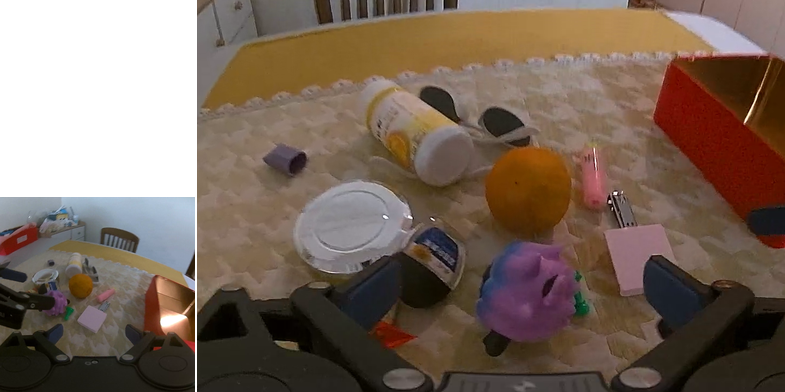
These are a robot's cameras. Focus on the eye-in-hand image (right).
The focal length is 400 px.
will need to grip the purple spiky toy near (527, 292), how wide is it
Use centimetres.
Close to 4.4 centimetres.
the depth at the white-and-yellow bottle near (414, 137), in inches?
10.1 inches.
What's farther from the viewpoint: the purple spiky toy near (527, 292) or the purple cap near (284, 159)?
The purple cap, by depth.
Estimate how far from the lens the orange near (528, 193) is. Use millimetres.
It's about 225 millimetres away.
